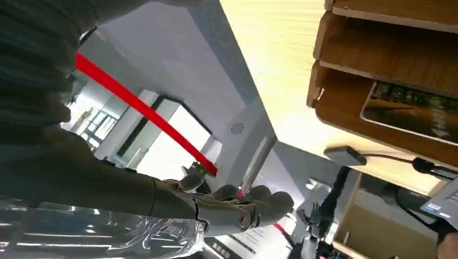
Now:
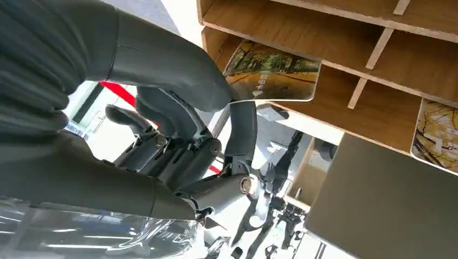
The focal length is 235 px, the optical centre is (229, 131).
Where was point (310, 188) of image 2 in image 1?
[361, 233]
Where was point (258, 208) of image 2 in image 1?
[304, 254]
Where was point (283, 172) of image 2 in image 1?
[329, 214]
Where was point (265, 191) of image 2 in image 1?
[312, 235]
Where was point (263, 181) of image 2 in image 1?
[308, 223]
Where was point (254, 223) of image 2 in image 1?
out of view
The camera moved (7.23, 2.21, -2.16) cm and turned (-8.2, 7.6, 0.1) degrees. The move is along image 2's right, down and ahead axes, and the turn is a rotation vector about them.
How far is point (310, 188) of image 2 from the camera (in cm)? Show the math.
Same point in image 1: (361, 233)
Lens distortion: small
Without the rotation = (361, 233) rotated by (8.2, -7.6, -0.1) degrees = (318, 190)
Disparity in x = 318 − 310 = 8 px, too small to triangulate
Depth by eye ≈ 255.2 cm
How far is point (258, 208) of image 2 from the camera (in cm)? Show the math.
Same point in image 1: (304, 254)
Lens distortion: small
Without the rotation = (304, 254) rotated by (8.2, -7.6, -0.1) degrees = (268, 211)
Disparity in x = 268 − 258 = 10 px
Pixels from centre = 268 − 229 = 39 px
Depth = (focal length × move right − pixels from centre × move ahead) ÷ disparity = (235 × 7.23 − 39 × (-2.16)) ÷ 10 = (1699.05 − (-84.24)) ÷ 10 = 1783.29 ÷ 10 = 178.3 cm
